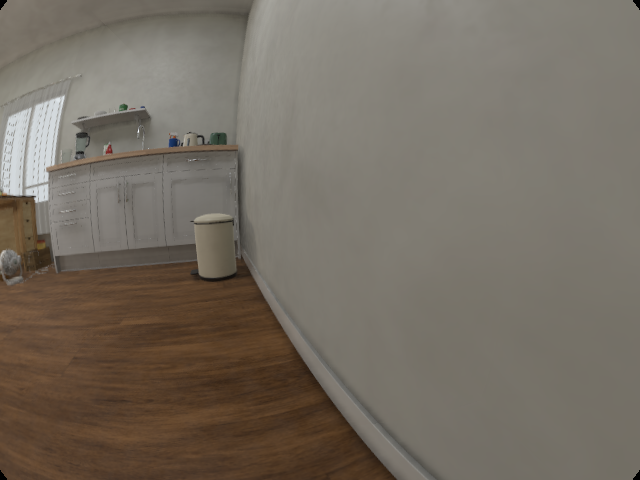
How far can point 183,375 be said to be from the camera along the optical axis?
19.68 inches

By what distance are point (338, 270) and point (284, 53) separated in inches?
29.11

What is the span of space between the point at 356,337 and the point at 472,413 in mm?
233

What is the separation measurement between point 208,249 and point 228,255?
0.127m

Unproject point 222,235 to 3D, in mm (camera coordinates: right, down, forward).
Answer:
(-554, -26, 1273)

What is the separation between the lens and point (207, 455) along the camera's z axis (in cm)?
27.8

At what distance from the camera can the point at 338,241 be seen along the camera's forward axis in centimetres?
41.1

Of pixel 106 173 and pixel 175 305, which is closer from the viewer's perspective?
pixel 175 305

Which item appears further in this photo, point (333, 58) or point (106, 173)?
point (106, 173)

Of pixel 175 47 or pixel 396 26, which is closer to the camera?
pixel 396 26

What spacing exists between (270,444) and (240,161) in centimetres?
188.9

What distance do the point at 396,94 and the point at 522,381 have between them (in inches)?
13.00

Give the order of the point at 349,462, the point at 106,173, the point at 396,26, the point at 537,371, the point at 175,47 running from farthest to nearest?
the point at 175,47 > the point at 106,173 > the point at 349,462 > the point at 396,26 > the point at 537,371

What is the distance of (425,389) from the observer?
9.07 inches

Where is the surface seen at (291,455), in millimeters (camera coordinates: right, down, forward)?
(-53, 398, 309)

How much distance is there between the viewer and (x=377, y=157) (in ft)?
0.964

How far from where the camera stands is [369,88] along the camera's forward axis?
286mm

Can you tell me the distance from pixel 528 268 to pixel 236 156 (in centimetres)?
191.2

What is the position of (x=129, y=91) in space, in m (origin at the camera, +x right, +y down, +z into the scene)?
(-2.024, -1.578, 1.587)

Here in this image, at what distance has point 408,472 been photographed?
0.720 ft

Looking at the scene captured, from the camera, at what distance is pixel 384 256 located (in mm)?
300

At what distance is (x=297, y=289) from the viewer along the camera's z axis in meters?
0.644

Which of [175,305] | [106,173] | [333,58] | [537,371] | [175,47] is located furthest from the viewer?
[175,47]
